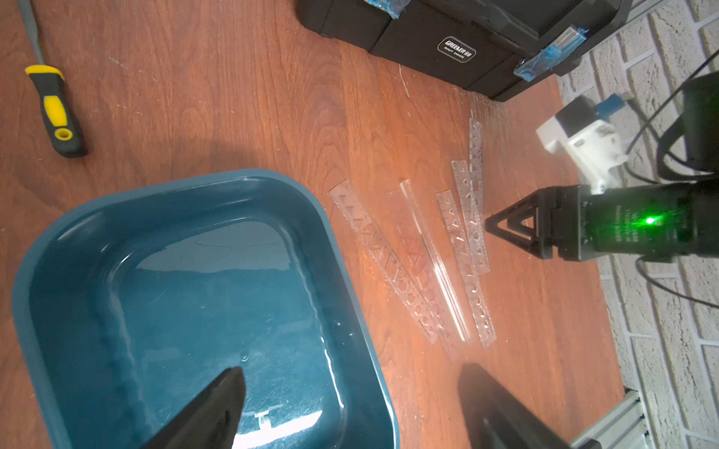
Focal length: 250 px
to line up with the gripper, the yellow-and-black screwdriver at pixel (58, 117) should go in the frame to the right.
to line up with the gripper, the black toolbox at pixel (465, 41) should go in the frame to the left.
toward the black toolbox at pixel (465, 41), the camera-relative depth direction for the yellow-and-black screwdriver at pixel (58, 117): farther
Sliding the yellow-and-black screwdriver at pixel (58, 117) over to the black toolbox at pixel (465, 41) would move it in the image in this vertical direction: up.
